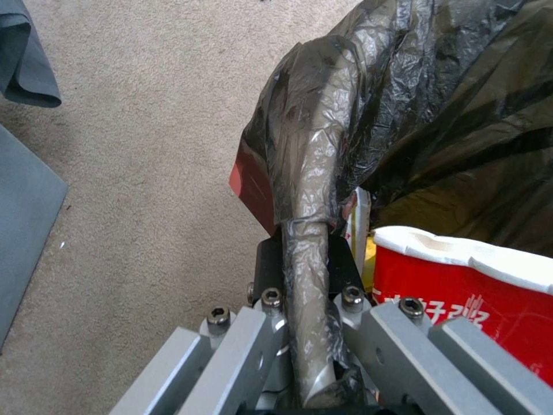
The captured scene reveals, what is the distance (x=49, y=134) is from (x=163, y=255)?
20.0 cm

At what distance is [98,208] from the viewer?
1.213 ft

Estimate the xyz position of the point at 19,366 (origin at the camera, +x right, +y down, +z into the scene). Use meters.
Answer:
(-0.308, 0.144, 0.339)

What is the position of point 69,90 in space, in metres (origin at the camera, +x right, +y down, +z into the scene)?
(-0.300, -0.131, 0.409)

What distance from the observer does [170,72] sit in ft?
1.44

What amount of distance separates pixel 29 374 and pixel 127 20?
15.86 inches

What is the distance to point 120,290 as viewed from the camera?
36.2 centimetres

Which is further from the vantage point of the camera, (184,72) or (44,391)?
(184,72)

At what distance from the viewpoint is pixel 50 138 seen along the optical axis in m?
0.38

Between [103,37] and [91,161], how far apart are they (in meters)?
0.17

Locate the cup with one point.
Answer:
(461, 282)

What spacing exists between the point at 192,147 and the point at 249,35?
176 mm

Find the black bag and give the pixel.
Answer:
(449, 116)

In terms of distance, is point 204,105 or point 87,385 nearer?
point 87,385

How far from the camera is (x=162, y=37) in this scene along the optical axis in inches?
17.78

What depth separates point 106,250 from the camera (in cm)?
36.4

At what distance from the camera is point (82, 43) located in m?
0.44

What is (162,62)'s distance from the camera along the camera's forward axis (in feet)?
1.45
